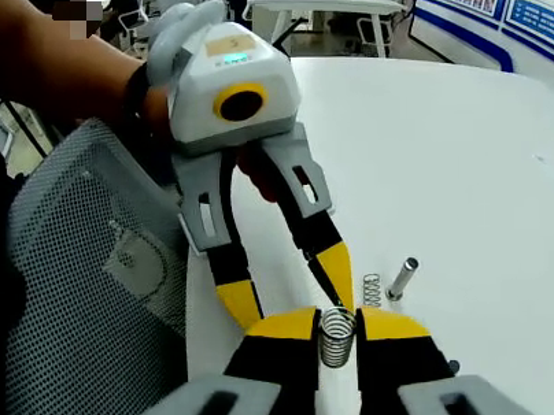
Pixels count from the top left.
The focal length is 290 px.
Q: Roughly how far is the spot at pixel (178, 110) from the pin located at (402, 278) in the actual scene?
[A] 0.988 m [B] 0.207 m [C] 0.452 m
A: [B]
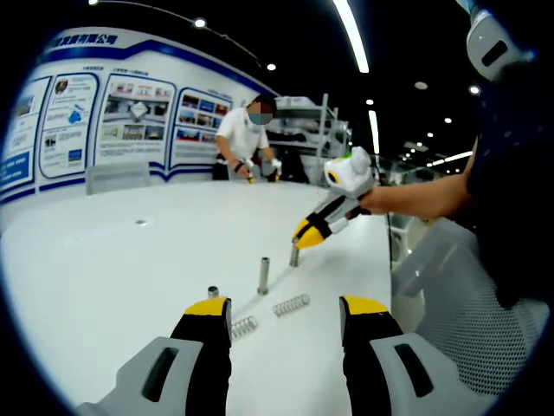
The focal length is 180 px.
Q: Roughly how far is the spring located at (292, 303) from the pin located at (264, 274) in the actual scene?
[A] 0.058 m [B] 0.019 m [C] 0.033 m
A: [A]
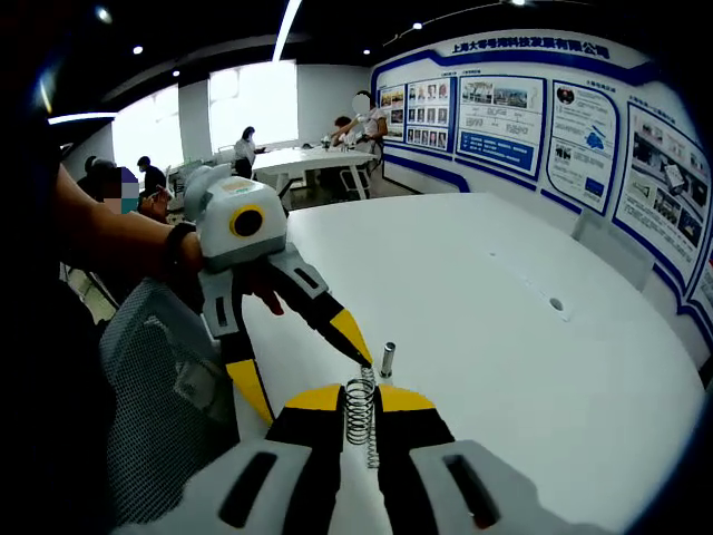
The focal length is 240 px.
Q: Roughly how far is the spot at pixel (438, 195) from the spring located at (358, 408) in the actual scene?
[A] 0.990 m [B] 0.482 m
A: [A]
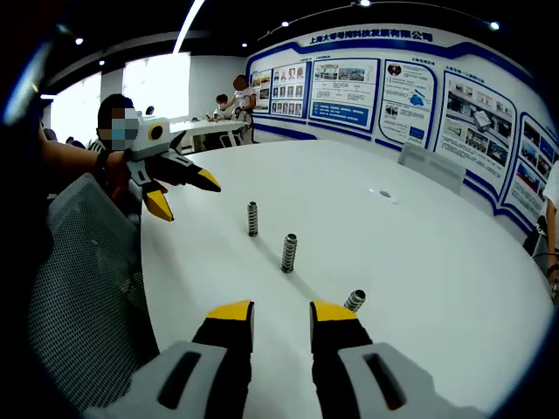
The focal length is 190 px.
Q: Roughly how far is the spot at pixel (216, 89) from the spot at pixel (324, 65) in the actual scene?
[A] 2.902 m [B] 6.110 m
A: [A]
